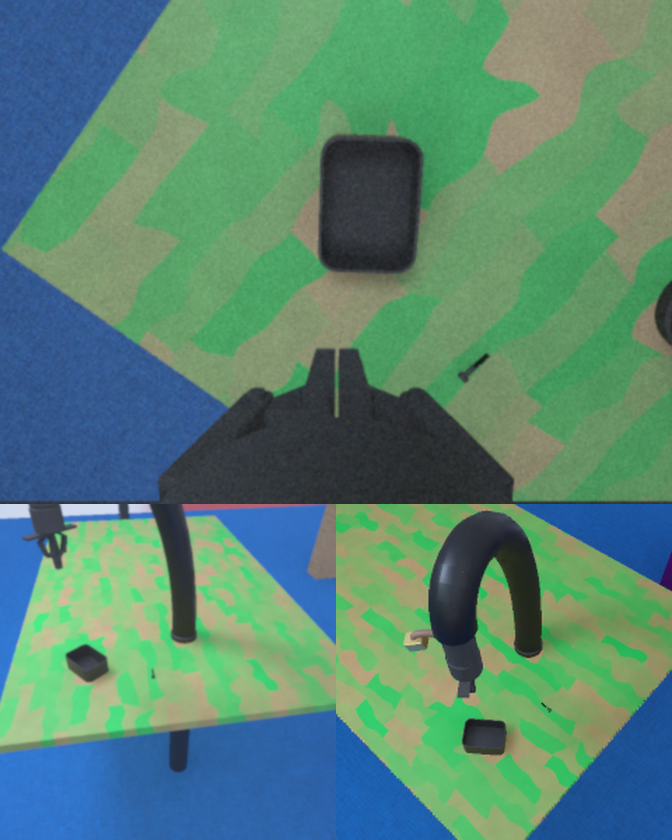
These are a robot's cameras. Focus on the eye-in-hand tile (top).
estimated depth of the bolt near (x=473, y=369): 20 in
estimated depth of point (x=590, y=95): 18 in
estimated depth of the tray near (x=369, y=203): 19 in
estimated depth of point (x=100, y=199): 19 in
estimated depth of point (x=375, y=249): 19 in
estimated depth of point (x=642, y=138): 18 in
